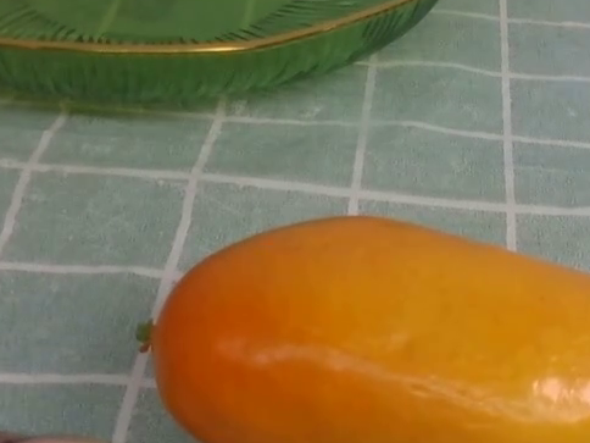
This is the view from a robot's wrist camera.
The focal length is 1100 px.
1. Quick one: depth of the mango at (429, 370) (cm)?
It's roughly 20.8 centimeters from the lens.
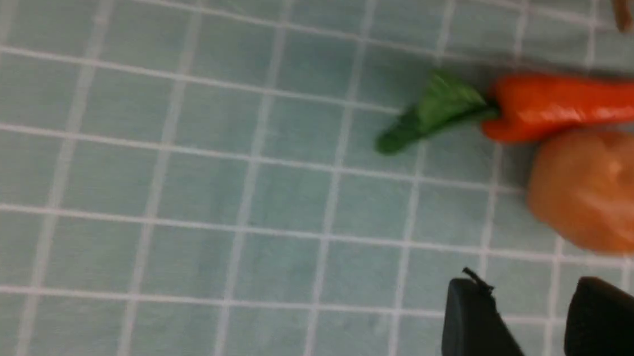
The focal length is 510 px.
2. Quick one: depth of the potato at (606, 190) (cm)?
It's roughly 25.1 centimeters from the lens.
